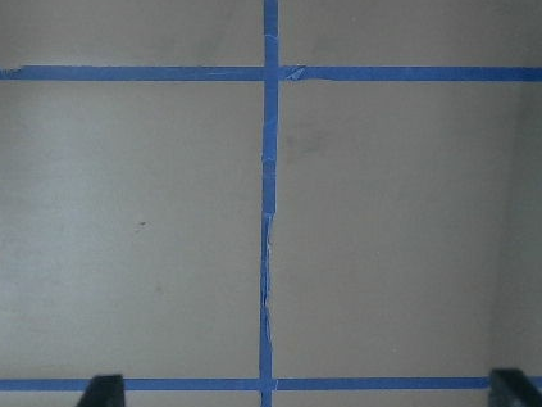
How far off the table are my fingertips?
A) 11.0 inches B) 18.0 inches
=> A) 11.0 inches
